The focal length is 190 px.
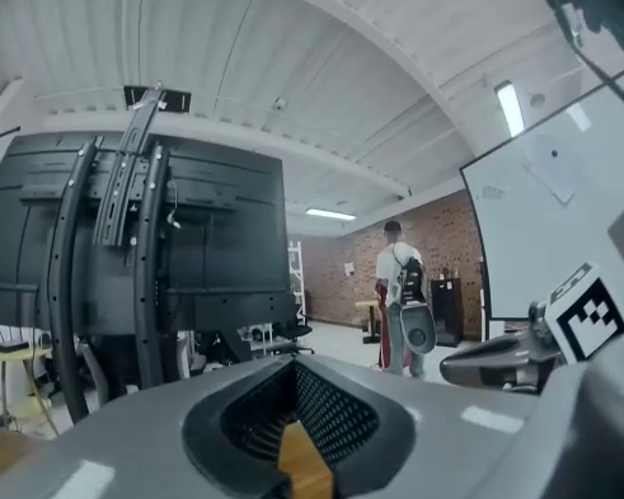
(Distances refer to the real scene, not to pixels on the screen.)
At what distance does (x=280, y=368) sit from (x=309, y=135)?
2.50m

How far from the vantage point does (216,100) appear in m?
1.46

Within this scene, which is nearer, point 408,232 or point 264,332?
point 264,332

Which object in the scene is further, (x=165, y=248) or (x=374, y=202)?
(x=374, y=202)

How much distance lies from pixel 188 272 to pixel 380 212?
404.3 centimetres

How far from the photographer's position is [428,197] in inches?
129.60

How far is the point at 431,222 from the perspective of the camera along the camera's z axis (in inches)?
127.73

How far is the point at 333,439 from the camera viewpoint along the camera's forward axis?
0.213ft

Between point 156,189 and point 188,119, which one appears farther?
point 188,119

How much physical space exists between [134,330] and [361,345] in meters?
3.26

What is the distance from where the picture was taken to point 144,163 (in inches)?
14.99

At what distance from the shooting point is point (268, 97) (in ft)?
5.09

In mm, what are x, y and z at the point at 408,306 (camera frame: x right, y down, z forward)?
(870, 499, 1584)

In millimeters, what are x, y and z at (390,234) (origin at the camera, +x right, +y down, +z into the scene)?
(801, -161, 1895)

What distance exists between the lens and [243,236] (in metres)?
0.58

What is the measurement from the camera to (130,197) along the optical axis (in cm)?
34.8

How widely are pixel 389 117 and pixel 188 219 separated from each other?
235.4 cm

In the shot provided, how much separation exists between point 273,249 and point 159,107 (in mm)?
614

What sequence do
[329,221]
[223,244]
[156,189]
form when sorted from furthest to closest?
[329,221]
[223,244]
[156,189]

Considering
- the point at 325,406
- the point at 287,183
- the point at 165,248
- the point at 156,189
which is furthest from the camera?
the point at 287,183

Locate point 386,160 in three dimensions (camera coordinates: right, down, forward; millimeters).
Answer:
(1136, -1348, 2710)

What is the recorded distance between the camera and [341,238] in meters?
4.70

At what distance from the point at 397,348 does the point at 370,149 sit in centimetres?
246.2
